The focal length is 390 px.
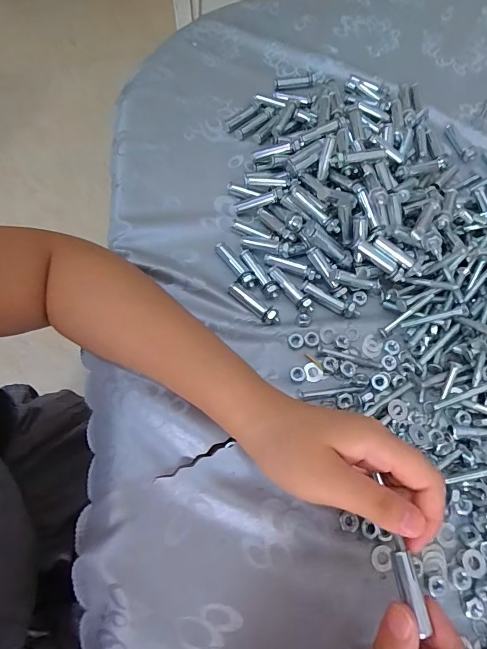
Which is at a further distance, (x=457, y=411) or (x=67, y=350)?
(x=67, y=350)

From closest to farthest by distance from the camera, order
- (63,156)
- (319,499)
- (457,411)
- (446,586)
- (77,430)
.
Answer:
1. (319,499)
2. (446,586)
3. (457,411)
4. (77,430)
5. (63,156)

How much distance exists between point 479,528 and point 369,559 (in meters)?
0.083

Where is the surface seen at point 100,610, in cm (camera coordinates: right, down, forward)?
(-9.6, 19.3, 27.6)

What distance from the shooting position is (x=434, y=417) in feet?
1.015

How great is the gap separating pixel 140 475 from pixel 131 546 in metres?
0.046

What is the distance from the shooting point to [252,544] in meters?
0.282

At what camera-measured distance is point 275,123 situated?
41.9cm

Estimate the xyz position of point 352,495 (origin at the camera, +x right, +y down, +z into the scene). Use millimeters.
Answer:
(58, 90, 207)

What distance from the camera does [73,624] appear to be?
38.8cm

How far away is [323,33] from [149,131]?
280 mm

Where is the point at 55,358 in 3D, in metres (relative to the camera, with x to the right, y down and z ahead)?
(-0.552, 0.096, 1.164)

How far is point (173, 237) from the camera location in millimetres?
376

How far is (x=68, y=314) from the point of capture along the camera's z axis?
0.977 feet

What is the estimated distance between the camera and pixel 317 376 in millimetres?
325

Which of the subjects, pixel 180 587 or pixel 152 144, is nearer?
pixel 180 587

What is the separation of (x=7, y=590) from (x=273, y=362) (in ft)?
0.903

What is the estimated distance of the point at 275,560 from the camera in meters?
0.279

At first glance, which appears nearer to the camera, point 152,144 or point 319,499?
point 319,499

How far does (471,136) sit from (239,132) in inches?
10.68

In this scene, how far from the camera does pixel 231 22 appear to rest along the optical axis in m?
0.507

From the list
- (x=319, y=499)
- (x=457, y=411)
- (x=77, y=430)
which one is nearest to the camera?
(x=319, y=499)

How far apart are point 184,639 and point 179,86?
536 millimetres
